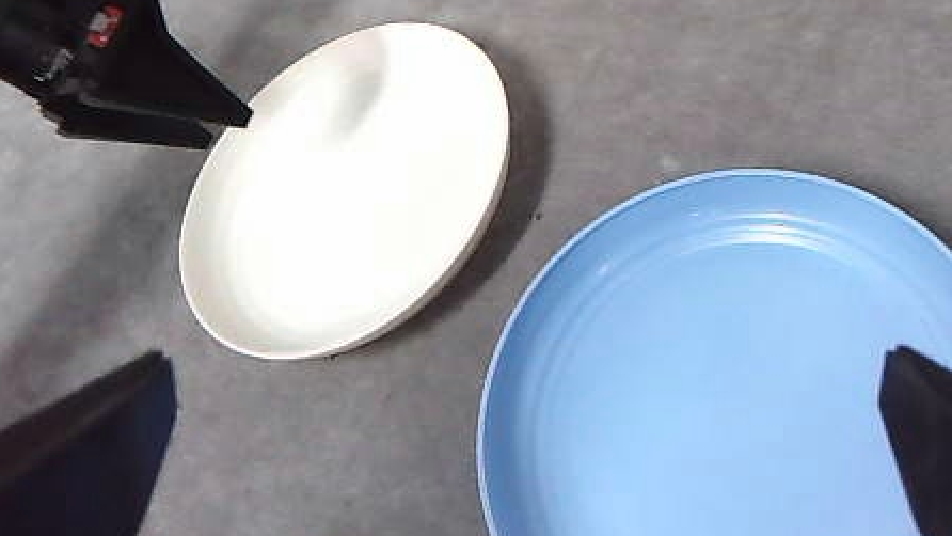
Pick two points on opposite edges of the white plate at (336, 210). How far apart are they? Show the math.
Actual size ≈ 19.7 cm
Opposite edges: (209, 330), (483, 56)
Size in the image = √((483 − 209)² + (330 − 56)²) = 387 px
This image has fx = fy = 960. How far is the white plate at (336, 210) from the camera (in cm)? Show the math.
Distance = focal length × actual size / size in the image = 960 × 19.7 / 387 = 48.9 cm
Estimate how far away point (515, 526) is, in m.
0.367
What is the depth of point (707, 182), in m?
0.401
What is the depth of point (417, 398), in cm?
43.9
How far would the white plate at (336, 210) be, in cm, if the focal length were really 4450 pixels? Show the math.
Distance = focal length × actual size / size in the image = 4450 × 19.7 / 387 = 226.5 cm
